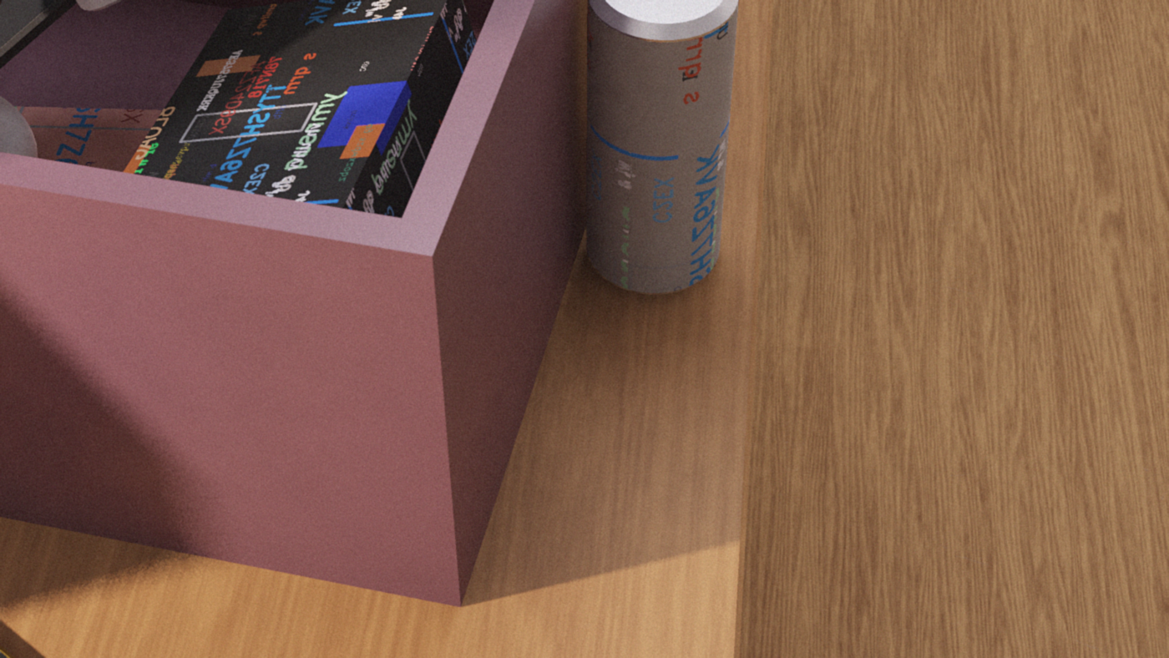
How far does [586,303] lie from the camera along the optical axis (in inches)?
29.31

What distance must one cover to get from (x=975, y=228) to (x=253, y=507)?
129.8 centimetres

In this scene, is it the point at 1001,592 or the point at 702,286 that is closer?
the point at 702,286

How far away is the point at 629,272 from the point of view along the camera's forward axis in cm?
73.6

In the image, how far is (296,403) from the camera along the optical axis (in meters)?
0.586

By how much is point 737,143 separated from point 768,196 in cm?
105.6

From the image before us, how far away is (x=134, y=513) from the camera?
0.652m

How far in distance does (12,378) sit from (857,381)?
3.826 ft

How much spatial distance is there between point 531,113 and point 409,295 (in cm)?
11.2

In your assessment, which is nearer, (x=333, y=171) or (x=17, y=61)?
(x=333, y=171)

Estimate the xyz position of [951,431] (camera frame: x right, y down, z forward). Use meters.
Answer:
(0.319, 0.089, 1.657)

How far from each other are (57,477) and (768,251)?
3.993 feet

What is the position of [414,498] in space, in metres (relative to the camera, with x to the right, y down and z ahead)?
(-0.054, 0.054, 0.609)

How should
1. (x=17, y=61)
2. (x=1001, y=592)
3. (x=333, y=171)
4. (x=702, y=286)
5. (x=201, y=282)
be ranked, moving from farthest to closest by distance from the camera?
(x=1001, y=592)
(x=17, y=61)
(x=702, y=286)
(x=333, y=171)
(x=201, y=282)

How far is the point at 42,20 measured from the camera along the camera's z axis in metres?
0.709

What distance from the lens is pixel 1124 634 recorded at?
1.516 metres

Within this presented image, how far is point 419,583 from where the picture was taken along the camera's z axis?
2.112 feet

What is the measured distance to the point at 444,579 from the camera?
63.9 centimetres

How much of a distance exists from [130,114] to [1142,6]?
4.978 ft

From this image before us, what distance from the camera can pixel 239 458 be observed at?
2.016 ft

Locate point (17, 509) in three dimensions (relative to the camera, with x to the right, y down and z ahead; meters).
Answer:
(-0.199, 0.063, 0.668)

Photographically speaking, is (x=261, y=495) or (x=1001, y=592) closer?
(x=261, y=495)

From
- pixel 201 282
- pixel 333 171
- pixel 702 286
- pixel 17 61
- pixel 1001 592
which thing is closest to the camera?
pixel 201 282
